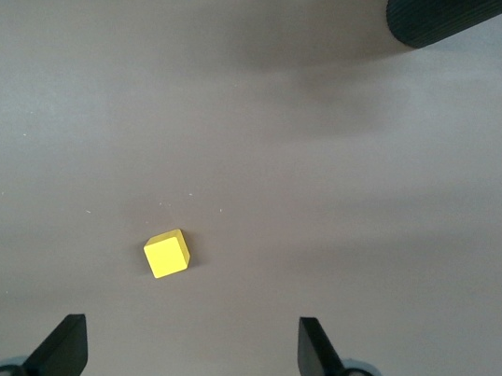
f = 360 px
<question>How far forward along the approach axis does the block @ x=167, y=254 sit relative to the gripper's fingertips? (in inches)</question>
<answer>12.9 in.</answer>
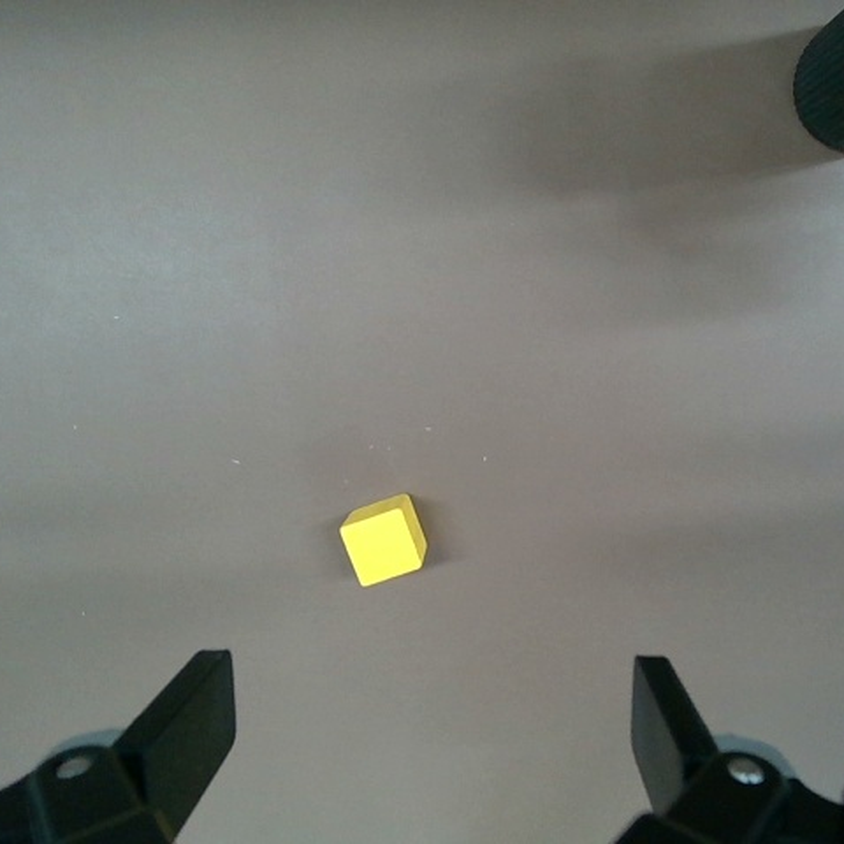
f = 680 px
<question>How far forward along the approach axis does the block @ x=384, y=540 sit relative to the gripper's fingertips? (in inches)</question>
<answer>12.9 in.</answer>
